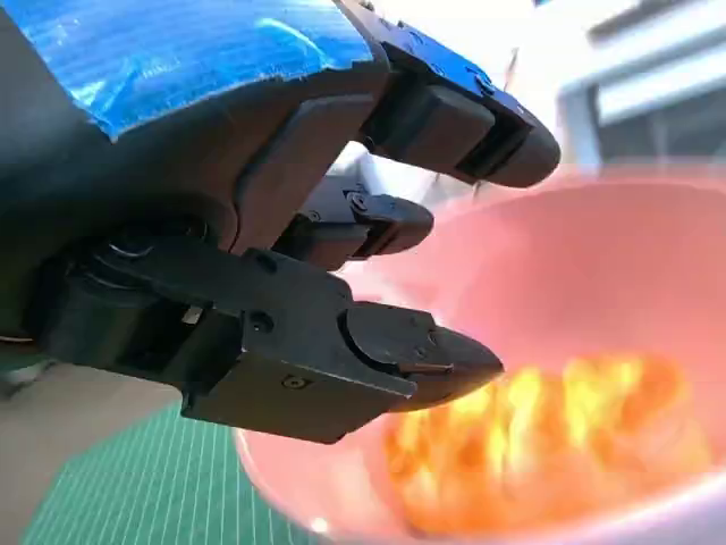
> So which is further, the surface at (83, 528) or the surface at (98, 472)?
the surface at (98, 472)
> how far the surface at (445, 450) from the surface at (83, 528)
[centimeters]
28.7 centimeters
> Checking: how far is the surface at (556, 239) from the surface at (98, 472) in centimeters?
37.6 centimeters
